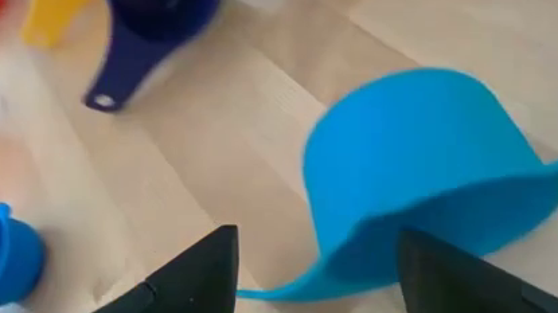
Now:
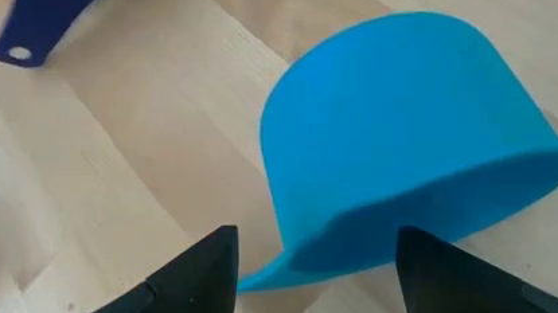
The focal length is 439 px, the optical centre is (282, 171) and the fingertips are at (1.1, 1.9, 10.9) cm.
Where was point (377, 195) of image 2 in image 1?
[390, 207]
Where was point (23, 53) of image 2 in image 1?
[106, 100]
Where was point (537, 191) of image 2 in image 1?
[534, 214]
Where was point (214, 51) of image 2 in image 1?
[265, 99]
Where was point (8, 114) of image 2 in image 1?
[92, 152]
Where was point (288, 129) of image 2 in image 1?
[324, 158]
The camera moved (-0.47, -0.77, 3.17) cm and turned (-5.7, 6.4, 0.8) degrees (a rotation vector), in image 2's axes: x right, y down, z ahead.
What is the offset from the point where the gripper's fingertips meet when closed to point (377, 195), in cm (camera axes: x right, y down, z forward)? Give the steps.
Same point in image 1: (390, 207)
Lens distortion: small
With the camera's turn undone = (390, 207) rotated by (5.7, -6.4, -0.8) degrees = (339, 162)
Disparity in x = 339 - 377 = -38 px
Pixels from centre = 339 - 282 = 57 px
Depth = (focal length × move right - pixels from centre × move ahead) / disparity = (439 × (-0.47) - 57 × 3.17) / (-38) = (-206.33 - 180.69) / (-38) = -387.02 / (-38) = 10.2 cm
Right of the camera = (x - centre x) × depth / focal length = (377 - 282) × 10.2 / 439 = 2.2 cm
Down from the camera = (y - centre y) × depth / focal length = (195 - 171) × 10.2 / 439 = 0.6 cm
Offset = (right, down, depth) - fingertips = (2.2, 0.6, 10.2) - (1.1, 1.9, 10.9) = (1.1, -1.3, -0.7) cm
If I closed now, would that point be between the fingertips? maybe
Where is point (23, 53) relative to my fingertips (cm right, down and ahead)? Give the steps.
Same point in image 1: (106, 100)
Lens distortion: small, but the parallax is too slight for a reliable depth
Depth ≈ 26.9 cm
Right of the camera ≈ -16.1 cm
Down from the camera ≈ -7.3 cm
Offset = (right, down, depth) - fingertips = (-16.1, -7.3, 26.9) - (1.1, 1.9, 10.9) = (-17.2, -9.2, 16.0) cm
If I closed now, would that point be between the fingertips? no
